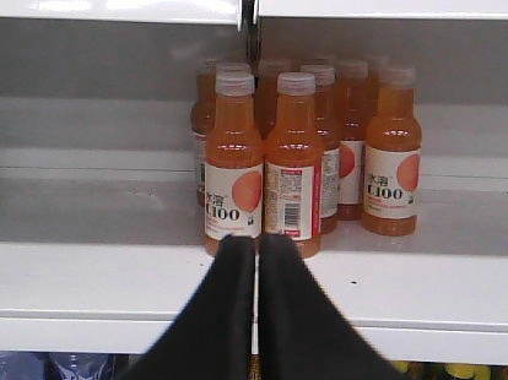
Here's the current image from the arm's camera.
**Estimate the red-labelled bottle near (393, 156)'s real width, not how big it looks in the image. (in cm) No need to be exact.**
6 centimetres

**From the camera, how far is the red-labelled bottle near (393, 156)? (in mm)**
686 millimetres

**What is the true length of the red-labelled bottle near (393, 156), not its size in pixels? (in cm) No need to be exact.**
20 centimetres

